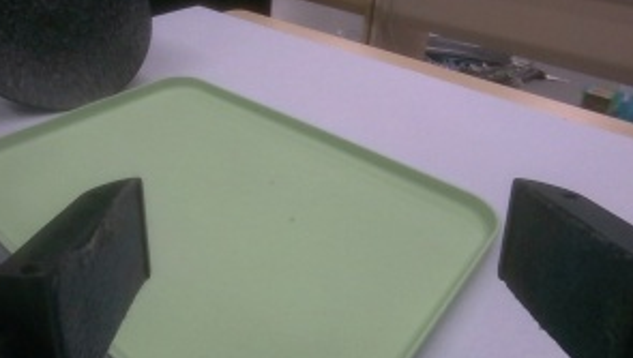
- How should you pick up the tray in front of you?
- Grip it firmly by its raised rim and keep it level as you lift.
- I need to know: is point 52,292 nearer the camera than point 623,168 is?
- Yes
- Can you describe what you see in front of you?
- A light green tray with a raised rim lies on a pale table, between two dark gripper fingers. A dark, rounded object stands behind it on the left, and some clutter is visible beyond the table's edge.
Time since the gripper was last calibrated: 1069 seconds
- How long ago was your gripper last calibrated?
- 1069 seconds ago
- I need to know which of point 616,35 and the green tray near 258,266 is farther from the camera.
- Point 616,35
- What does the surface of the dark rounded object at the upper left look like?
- Dark grey and speckled
